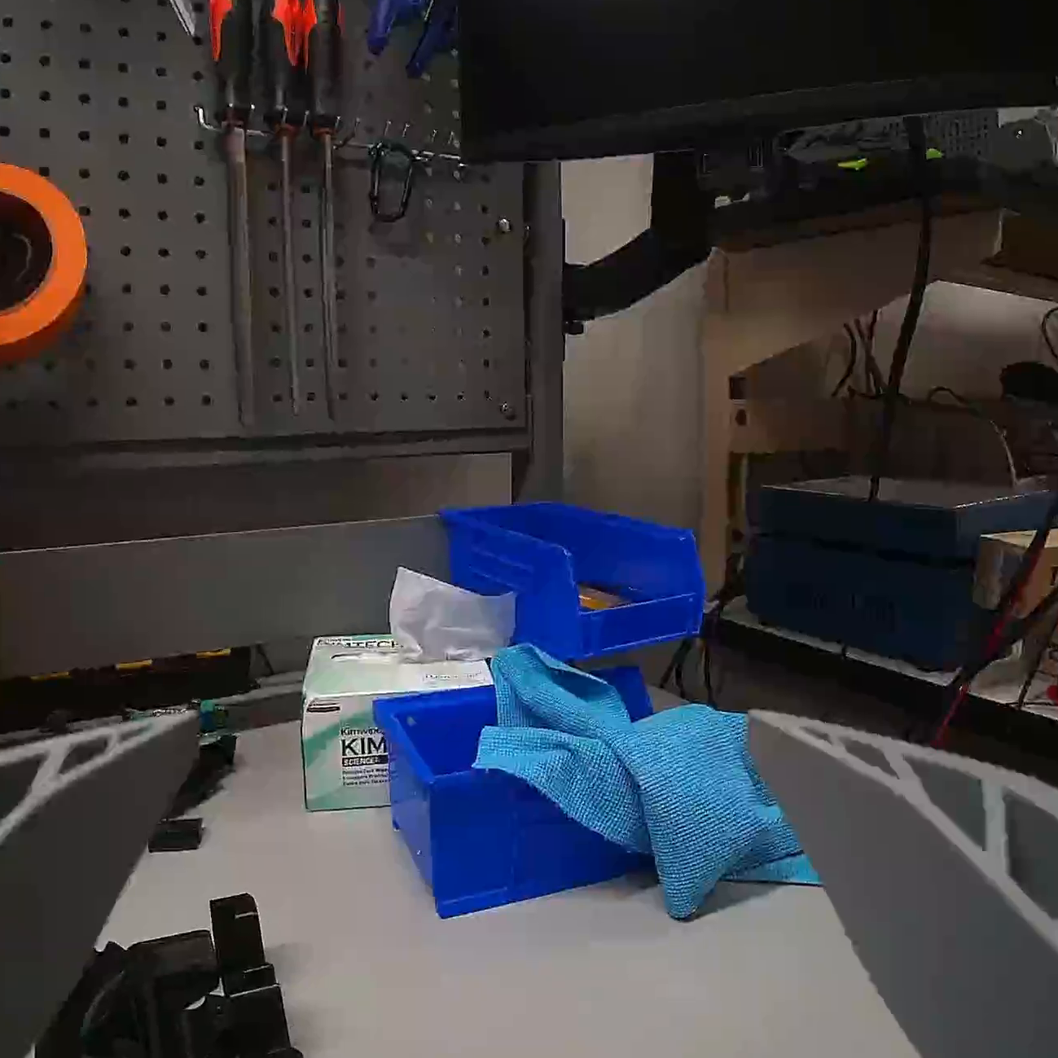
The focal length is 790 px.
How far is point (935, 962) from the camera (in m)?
0.070
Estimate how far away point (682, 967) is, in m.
0.332
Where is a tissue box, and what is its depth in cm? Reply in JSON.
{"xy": [353, 673], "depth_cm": 50.2}
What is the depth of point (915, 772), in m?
0.081
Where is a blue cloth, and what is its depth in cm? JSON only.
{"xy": [664, 785], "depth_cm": 36.2}
